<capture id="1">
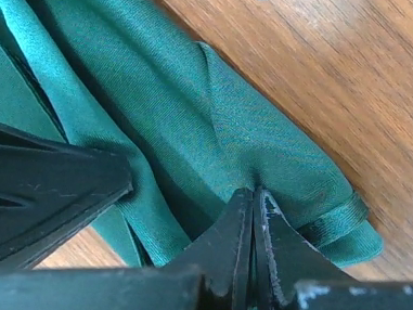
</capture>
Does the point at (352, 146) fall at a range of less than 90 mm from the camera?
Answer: Nope.
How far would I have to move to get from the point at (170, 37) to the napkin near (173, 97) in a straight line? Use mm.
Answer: ~21 mm
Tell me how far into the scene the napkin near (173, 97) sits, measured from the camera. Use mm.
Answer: I'd estimate 149 mm.
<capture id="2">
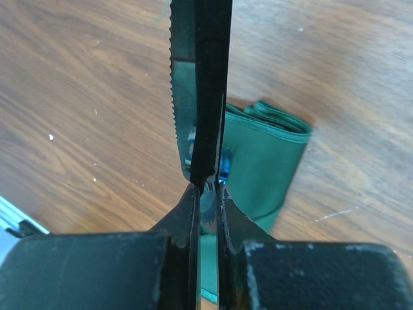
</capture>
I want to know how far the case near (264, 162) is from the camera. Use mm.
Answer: Maybe 222 mm.
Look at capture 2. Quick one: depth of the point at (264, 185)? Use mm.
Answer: It's roughly 233 mm from the lens.
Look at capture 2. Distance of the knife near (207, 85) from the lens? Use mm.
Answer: Its depth is about 91 mm.
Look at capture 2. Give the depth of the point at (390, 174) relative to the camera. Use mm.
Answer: Approximately 200 mm.
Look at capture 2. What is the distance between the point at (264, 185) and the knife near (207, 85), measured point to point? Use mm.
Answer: My estimate is 159 mm.
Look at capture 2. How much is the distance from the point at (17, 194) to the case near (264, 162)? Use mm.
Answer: About 482 mm.
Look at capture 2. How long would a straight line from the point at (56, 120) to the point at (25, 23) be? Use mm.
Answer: approx 116 mm
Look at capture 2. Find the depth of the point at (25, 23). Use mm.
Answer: Close to 295 mm.
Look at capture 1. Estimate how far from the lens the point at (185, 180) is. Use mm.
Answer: Somewhere near 162 mm.
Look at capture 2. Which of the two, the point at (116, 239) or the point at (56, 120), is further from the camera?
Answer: The point at (56, 120).
